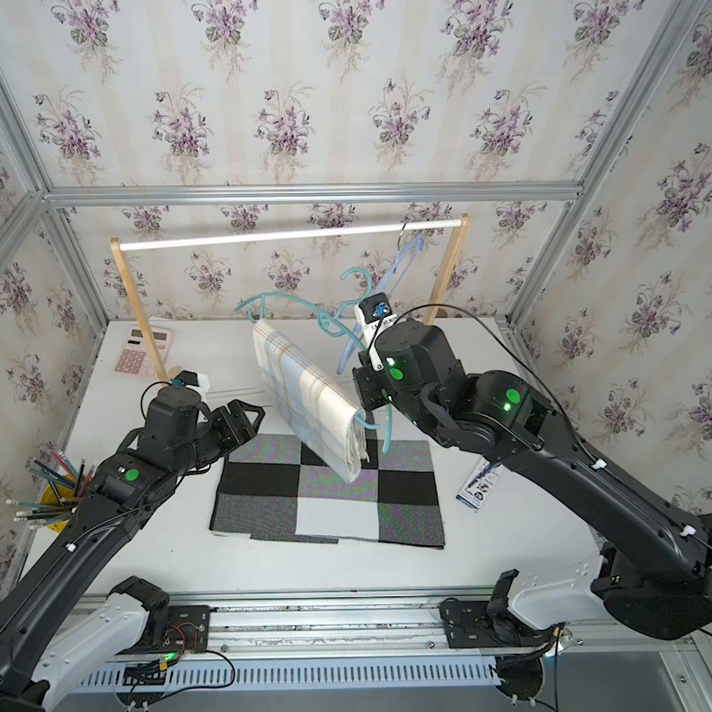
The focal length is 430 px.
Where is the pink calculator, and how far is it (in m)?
(134, 359), 1.117 m
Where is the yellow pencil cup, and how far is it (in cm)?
(55, 488), 80.2 cm
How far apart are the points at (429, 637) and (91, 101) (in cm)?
116.4
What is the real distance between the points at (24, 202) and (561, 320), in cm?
126.5
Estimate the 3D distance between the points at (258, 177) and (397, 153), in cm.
30.8
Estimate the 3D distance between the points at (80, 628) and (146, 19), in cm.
94.8
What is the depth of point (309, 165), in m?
0.952
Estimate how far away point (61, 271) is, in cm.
108.0
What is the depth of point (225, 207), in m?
1.029
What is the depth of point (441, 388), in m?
0.434
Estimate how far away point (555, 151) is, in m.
0.919
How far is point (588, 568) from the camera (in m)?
0.520
